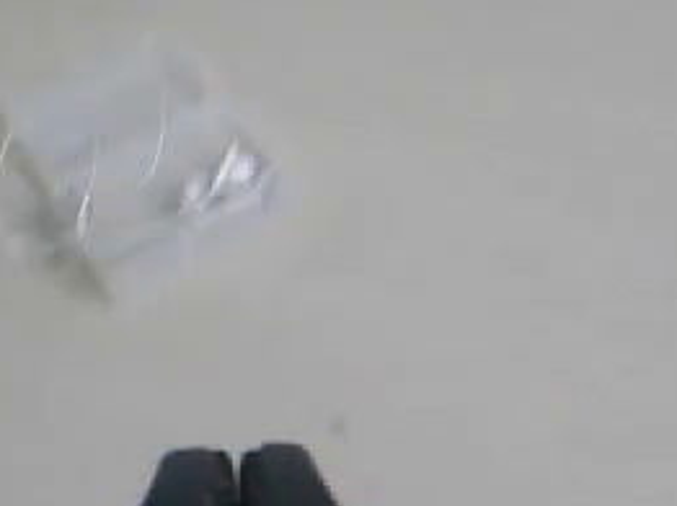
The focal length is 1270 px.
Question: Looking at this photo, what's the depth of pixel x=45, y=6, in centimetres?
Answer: roughly 83.7 centimetres

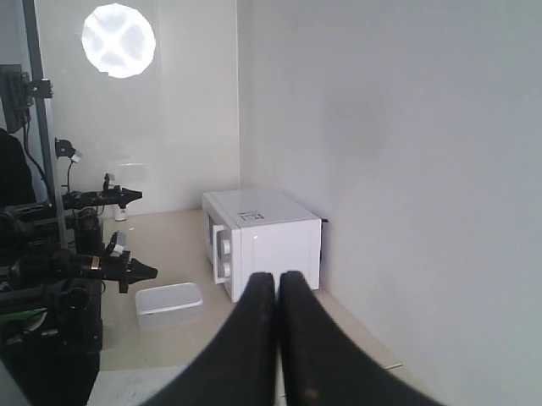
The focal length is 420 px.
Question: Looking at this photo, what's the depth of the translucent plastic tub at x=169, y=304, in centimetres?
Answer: roughly 116.7 centimetres

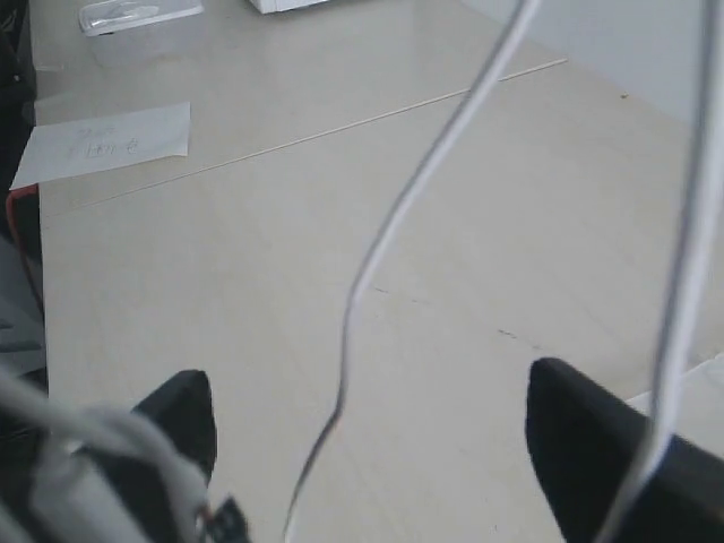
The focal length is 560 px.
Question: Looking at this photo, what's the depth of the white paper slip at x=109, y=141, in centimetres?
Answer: roughly 70.8 centimetres

